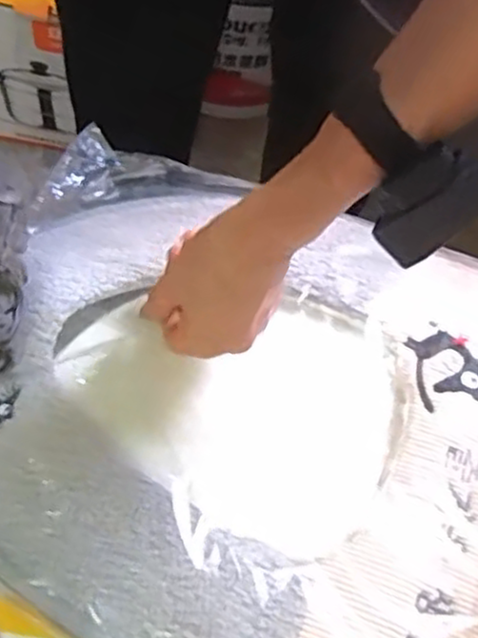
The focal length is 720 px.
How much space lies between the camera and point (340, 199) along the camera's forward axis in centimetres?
38.2

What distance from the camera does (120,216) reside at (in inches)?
22.49

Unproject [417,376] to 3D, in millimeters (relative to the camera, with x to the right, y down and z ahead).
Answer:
(115, 37, 490)

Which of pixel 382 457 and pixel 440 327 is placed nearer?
pixel 382 457

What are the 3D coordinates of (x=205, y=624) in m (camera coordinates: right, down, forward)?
(-0.019, 0.162, 0.387)

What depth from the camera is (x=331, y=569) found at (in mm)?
419

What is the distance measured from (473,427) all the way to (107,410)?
0.23 metres

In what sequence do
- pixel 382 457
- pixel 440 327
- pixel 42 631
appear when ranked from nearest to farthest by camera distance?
pixel 42 631
pixel 382 457
pixel 440 327

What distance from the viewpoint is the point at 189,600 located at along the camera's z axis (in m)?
0.39

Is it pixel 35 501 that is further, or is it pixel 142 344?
pixel 142 344

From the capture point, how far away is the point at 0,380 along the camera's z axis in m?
0.46

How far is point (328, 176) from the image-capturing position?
37.5cm

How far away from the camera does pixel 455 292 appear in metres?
0.54

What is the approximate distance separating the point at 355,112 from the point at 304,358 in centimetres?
26.1

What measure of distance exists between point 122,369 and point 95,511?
101 mm

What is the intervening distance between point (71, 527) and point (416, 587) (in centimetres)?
19.6

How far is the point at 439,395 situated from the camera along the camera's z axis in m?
0.48

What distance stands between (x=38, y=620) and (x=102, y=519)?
0.212 ft

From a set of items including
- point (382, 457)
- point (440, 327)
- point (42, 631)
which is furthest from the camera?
point (440, 327)

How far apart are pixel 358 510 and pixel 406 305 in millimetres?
154

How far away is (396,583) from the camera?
419mm

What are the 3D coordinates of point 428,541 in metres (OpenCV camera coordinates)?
(0.108, 0.128, 0.433)
